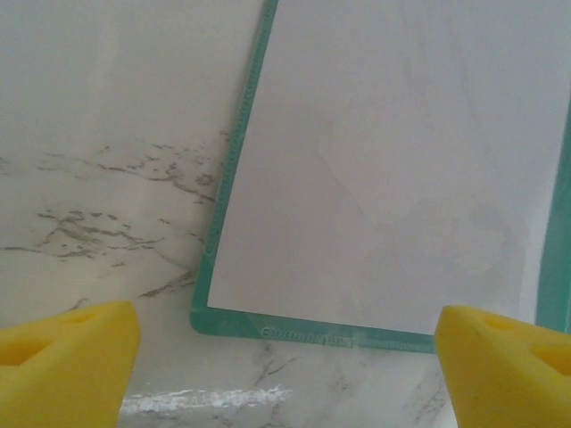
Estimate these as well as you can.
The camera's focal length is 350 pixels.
1. Depth ordering question: pixel (445, 158) in front of pixel (103, 345) relative to the camera? Answer yes or no.
No.
2. Say the depth of pixel (87, 75). Answer in a sentence.
The camera sees pixel (87, 75) at a depth of 9.8 cm.
3. From where this photo was taken, how far away is pixel (339, 259)? Answer in a sentence.
The estimated depth of pixel (339, 259) from the camera is 14.2 cm.
4. Tell me if pixel (260, 228) is beyond 9 cm from the camera. Answer yes or no.
Yes.
5. At what distance from the camera does pixel (412, 176) appear? Answer in a sentence.
Pixel (412, 176) is at a depth of 16.1 cm.
6. What is the depth value of pixel (525, 304)? Answer in a sentence.
In this image, the depth of pixel (525, 304) is roughly 21.1 cm.
7. Estimate the true distance between pixel (260, 228) and pixel (412, 176). Answer in a sentence.
The segment joining pixel (260, 228) and pixel (412, 176) has a length of 8.1 cm.
